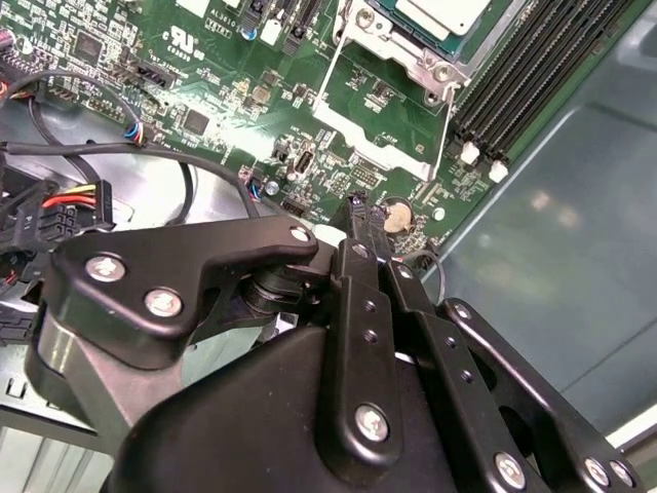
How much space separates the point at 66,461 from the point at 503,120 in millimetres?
422

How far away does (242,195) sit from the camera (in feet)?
0.69

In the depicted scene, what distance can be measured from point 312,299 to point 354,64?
0.14 meters

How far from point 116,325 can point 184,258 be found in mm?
22

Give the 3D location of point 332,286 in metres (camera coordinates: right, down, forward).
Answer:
(0.001, 0.011, 0.109)

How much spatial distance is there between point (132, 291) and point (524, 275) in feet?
0.58

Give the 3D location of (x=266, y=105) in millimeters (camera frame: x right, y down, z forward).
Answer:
(-31, -71, 210)

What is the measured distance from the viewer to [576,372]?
149 mm

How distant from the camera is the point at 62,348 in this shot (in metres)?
0.07

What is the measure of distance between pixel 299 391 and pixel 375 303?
0.03 meters

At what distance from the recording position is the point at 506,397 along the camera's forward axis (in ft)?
0.35

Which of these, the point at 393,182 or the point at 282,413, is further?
the point at 393,182

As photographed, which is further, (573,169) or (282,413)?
(573,169)

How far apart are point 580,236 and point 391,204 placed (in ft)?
0.32

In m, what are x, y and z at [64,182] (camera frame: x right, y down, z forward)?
(-0.159, -0.037, 0.244)

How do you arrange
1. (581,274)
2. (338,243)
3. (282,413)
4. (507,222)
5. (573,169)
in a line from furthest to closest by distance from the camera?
(507,222) > (573,169) > (581,274) > (338,243) > (282,413)

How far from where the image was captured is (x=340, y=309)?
0.09 m

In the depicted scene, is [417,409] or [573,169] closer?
[417,409]

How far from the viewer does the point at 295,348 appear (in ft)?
0.27

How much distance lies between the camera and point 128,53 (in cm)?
19.5

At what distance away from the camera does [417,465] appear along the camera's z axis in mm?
69

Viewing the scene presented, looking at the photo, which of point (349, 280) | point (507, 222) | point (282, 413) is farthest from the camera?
point (507, 222)

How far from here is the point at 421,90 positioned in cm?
20.9
